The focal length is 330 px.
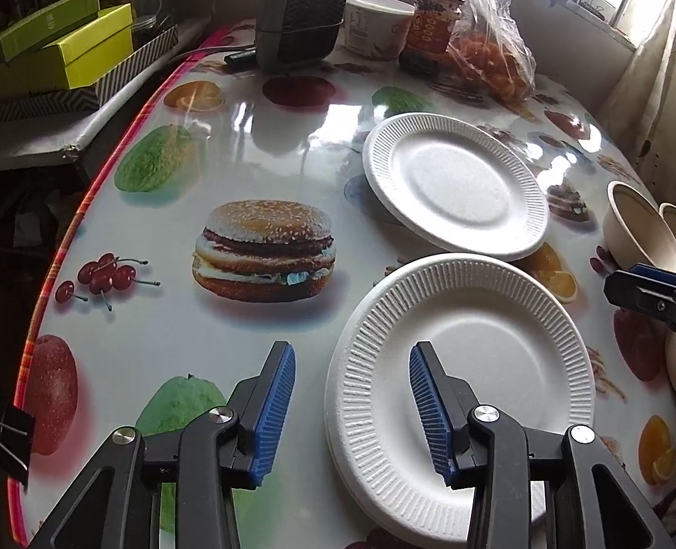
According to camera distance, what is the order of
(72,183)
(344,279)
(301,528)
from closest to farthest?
(301,528)
(344,279)
(72,183)

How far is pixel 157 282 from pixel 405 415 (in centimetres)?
16.8

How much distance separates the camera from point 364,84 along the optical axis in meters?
0.359

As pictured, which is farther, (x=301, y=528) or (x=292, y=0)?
(x=292, y=0)

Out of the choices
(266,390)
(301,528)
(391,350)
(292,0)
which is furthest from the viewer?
(292,0)

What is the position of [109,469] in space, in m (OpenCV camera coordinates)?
(-0.056, 0.048, 0.057)

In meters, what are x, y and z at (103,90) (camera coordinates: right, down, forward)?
(-0.290, -0.222, 0.288)

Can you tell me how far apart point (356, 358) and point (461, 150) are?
235mm

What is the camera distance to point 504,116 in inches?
14.95

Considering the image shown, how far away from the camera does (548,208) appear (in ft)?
0.849

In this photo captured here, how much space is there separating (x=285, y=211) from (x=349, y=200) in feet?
0.161

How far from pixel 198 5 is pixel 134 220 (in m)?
0.600

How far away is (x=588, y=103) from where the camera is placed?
23.97 inches

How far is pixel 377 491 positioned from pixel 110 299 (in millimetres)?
191

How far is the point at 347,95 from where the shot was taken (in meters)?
0.336

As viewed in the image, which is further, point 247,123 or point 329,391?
point 247,123

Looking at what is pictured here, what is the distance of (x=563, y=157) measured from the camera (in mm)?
355

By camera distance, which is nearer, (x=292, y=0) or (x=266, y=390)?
(x=266, y=390)

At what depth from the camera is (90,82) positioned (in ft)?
0.967

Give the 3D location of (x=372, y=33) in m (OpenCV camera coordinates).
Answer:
(0.047, -0.340, 0.380)

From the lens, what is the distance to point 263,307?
0.636 ft

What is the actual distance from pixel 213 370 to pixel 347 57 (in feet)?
1.439

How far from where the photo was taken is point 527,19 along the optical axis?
18.59 inches
